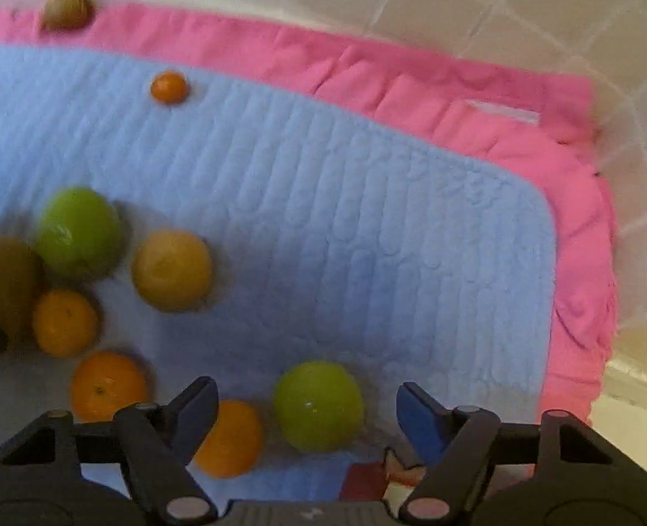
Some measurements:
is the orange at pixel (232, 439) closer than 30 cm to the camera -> Yep
